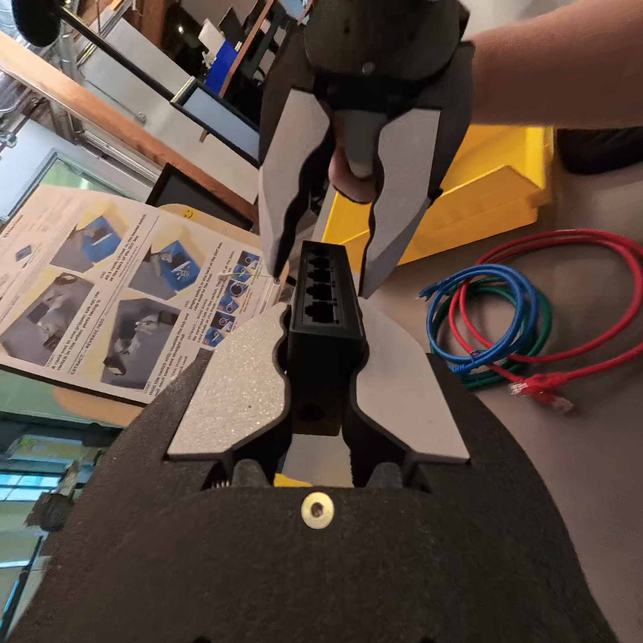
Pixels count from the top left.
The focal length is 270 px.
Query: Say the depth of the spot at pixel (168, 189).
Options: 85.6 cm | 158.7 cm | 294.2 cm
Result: 85.6 cm
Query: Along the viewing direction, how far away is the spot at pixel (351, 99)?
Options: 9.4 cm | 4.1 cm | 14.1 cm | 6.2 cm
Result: 14.1 cm
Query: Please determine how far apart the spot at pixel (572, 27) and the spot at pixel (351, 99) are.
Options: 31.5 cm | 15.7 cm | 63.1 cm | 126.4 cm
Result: 15.7 cm
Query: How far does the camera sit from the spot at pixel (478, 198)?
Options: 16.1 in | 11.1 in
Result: 11.1 in
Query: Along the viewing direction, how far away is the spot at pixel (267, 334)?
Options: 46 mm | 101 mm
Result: 101 mm
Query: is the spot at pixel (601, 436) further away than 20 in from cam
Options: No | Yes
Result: No
